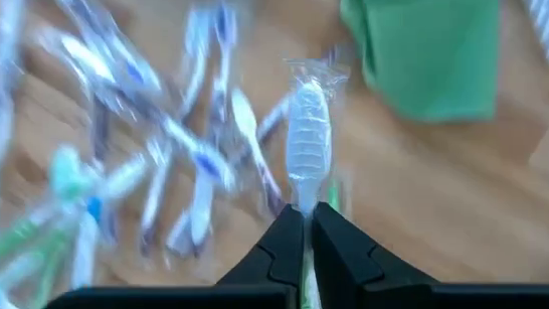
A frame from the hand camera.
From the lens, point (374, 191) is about 23 cm away.
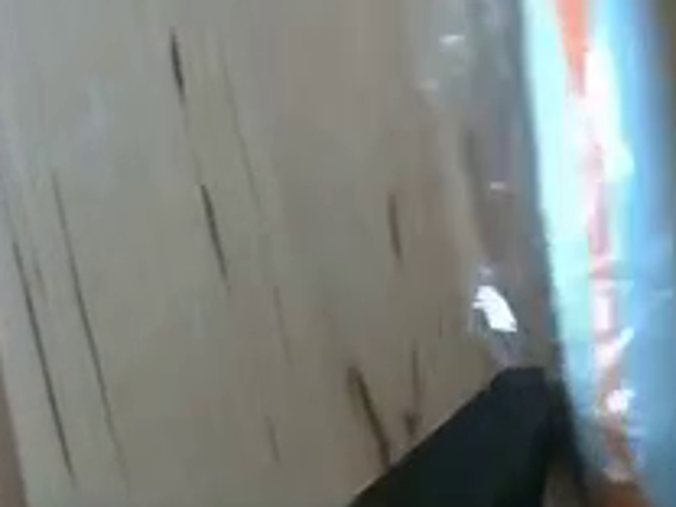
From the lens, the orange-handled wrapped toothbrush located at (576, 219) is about 9 cm away.
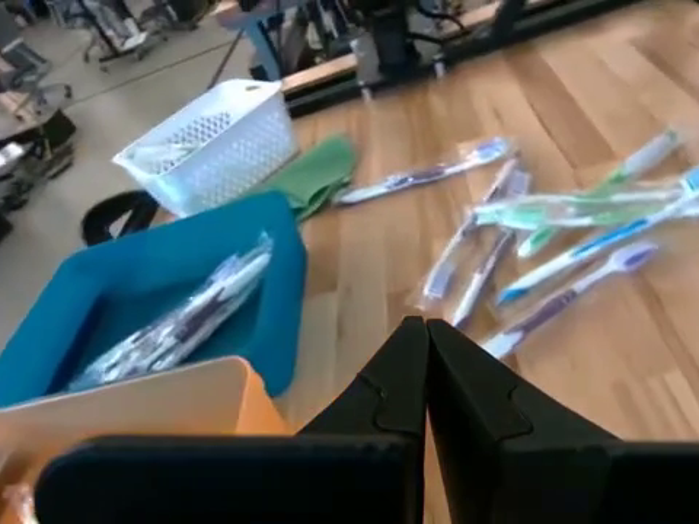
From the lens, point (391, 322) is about 37 cm away.
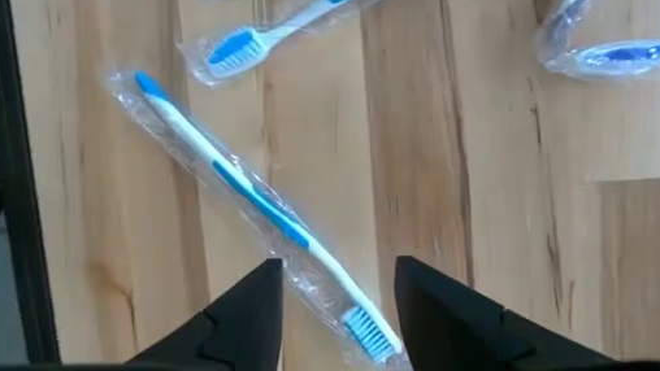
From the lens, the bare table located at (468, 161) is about 18 cm away.
